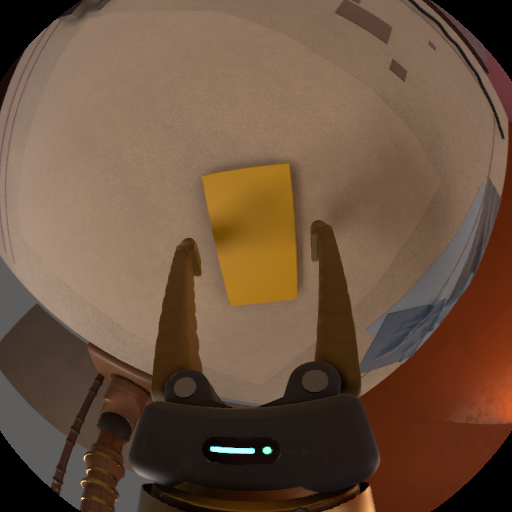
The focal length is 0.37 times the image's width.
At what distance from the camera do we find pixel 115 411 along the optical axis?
0.39m

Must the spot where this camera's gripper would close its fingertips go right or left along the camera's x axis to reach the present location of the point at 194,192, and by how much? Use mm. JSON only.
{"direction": "left", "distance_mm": 90}

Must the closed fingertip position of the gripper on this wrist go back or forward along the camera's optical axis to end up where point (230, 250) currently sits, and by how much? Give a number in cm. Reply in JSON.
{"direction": "forward", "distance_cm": 4.3}

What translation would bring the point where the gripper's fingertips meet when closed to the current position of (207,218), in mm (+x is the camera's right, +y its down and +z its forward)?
(-72, -42, 45)

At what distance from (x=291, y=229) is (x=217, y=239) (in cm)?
10.9

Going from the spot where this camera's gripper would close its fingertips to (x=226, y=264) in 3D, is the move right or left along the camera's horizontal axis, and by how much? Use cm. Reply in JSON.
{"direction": "left", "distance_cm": 4.3}

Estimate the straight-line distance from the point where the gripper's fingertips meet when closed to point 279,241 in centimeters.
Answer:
5.3

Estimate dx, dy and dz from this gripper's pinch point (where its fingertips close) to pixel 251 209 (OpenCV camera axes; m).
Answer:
(-0.004, -0.048, 0.019)

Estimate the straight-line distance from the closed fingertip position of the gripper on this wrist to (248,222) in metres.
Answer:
0.04

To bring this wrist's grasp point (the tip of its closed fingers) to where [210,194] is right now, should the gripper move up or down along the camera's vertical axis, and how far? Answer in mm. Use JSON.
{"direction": "up", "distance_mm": 68}

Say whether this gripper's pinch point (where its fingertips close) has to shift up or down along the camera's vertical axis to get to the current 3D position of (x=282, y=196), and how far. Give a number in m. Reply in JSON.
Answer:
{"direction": "up", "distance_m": 0.065}

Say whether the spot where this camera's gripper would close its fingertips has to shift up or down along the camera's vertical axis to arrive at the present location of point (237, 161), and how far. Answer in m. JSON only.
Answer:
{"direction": "up", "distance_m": 0.119}

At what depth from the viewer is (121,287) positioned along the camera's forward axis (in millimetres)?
334

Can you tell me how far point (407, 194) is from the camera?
0.26 metres

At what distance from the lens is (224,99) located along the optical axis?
20.2 centimetres

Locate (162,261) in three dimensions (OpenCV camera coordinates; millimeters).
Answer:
(-168, 10, 308)

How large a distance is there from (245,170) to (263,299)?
0.21 meters

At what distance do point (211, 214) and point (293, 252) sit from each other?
5.23 inches

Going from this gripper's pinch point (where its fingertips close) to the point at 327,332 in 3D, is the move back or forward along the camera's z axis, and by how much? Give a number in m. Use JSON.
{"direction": "back", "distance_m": 0.160}

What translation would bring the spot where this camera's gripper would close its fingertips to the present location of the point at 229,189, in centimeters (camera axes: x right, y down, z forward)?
(-3.3, -7.4, 0.7)
